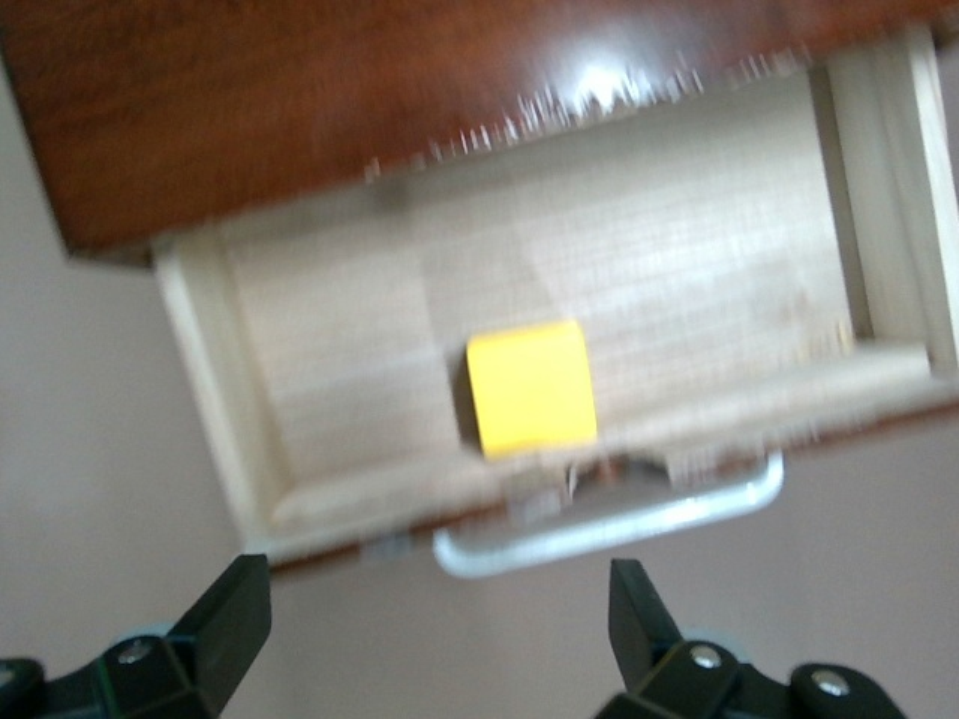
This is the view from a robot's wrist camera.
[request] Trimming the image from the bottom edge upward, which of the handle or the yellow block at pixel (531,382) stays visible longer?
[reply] the yellow block
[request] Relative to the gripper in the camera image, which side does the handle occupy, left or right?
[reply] right
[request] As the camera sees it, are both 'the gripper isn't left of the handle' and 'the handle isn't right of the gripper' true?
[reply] no
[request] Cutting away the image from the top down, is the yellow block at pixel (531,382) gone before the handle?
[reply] yes
